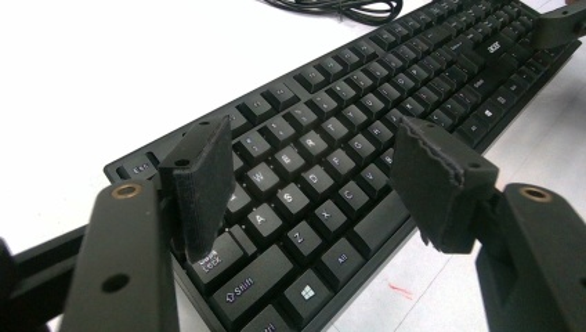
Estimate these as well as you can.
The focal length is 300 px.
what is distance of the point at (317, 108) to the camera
19.3 cm
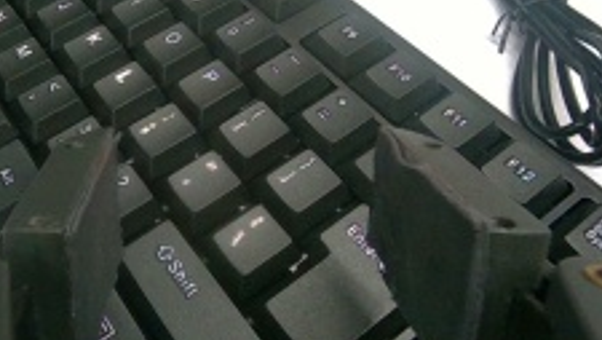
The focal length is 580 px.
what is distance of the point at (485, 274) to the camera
7.5 cm
